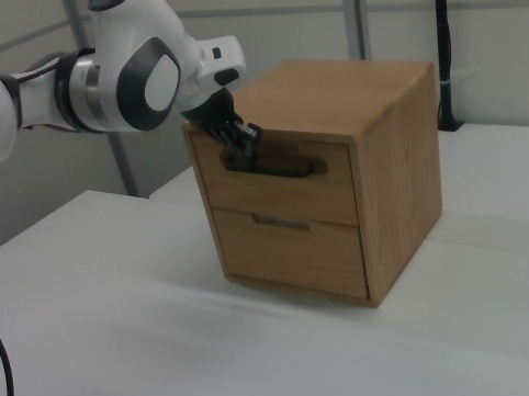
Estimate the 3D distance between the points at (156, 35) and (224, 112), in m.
0.17
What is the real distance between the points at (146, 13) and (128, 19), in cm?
2.4
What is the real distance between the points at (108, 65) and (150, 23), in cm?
7.5
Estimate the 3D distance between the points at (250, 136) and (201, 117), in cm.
7.9
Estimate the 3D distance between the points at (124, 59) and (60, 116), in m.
0.12
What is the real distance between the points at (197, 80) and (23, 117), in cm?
22.1
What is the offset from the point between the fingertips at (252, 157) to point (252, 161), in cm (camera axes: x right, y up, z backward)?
0.1, -0.9, 0.9
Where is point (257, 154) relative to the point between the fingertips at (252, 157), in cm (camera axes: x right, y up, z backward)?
0.9, 0.3, 1.6
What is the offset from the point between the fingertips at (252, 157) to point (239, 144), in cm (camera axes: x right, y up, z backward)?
-1.2, 1.1, 6.0
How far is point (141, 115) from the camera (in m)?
0.80
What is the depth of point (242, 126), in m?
0.99
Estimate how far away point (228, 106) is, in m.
0.96
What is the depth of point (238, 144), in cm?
103.3
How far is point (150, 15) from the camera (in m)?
0.80
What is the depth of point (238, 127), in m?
0.98
